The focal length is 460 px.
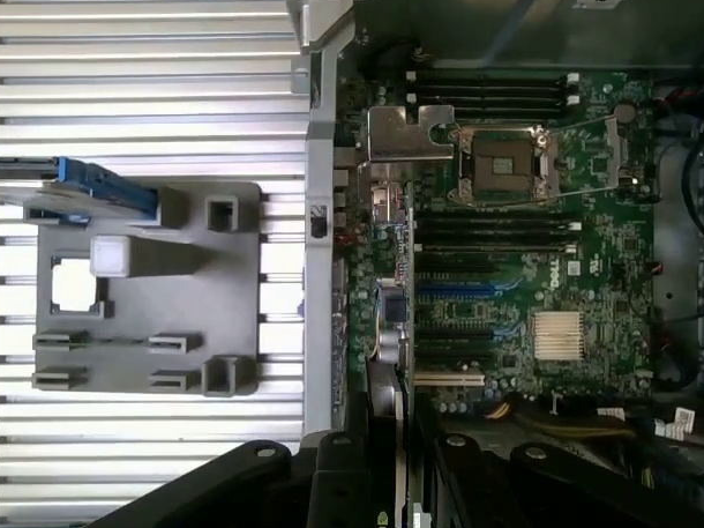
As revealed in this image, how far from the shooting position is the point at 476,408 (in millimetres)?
416

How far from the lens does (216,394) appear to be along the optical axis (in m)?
0.405

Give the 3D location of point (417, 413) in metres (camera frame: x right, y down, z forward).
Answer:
(0.019, 0.043, 0.131)

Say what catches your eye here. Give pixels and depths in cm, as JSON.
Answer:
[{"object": "gpu", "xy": [392, 331], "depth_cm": 14.6}]

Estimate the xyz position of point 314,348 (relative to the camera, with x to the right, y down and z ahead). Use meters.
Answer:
(-0.023, 0.051, 0.274)

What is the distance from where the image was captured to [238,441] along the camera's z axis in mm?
446

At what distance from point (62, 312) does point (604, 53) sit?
54.6cm

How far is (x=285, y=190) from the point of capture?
0.447 meters

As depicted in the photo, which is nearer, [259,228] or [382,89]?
[382,89]

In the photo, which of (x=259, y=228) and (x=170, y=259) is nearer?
(x=170, y=259)

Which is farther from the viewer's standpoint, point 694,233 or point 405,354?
point 694,233

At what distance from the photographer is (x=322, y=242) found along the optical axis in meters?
0.275

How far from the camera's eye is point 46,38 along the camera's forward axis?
0.456m

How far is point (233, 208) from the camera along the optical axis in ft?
1.332

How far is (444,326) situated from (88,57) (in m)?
0.442

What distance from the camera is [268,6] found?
1.474 feet

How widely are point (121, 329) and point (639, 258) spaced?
497 mm

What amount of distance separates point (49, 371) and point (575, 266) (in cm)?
50.3
